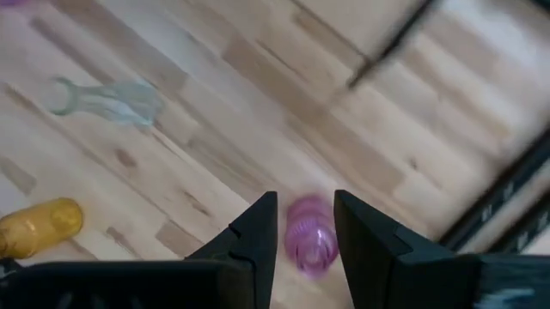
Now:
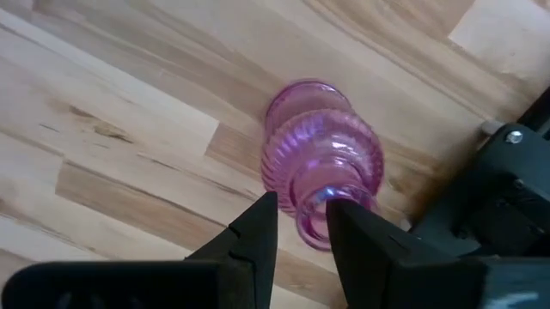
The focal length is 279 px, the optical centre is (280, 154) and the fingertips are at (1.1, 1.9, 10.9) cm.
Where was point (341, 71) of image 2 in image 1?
[327, 192]
